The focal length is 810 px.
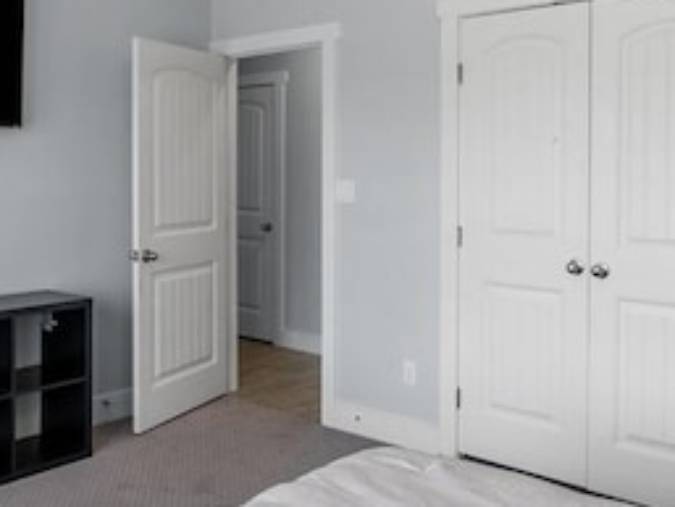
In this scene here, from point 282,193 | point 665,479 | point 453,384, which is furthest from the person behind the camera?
point 282,193

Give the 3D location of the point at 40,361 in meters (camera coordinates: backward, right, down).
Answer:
(-3.92, -1.41, 0.49)

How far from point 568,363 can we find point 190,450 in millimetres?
1752

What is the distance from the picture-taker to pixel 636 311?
3215mm

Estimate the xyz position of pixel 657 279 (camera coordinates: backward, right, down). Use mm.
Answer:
(-3142, 1215, 87)

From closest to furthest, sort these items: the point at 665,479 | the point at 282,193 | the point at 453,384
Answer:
the point at 665,479 → the point at 453,384 → the point at 282,193

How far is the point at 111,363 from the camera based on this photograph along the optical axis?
14.2 feet

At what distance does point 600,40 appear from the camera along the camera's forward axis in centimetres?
316

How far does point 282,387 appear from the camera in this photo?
16.4ft

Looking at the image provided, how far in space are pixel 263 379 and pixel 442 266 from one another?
73.0 inches

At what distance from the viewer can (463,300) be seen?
371 cm

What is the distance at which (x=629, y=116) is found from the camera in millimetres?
3126

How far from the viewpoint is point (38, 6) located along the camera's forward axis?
3757mm

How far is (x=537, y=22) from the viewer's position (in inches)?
131

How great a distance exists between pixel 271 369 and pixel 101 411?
1416 mm

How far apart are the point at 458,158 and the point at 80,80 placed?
76.1 inches

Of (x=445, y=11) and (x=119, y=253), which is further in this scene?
(x=119, y=253)

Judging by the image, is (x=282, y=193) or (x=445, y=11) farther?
(x=282, y=193)

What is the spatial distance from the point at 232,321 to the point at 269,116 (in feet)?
6.34

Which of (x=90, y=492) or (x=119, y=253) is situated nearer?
(x=90, y=492)

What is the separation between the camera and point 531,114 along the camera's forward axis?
338 cm

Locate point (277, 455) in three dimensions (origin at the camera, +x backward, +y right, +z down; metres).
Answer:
(-3.84, -0.28, 0.90)

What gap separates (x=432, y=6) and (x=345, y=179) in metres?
0.96
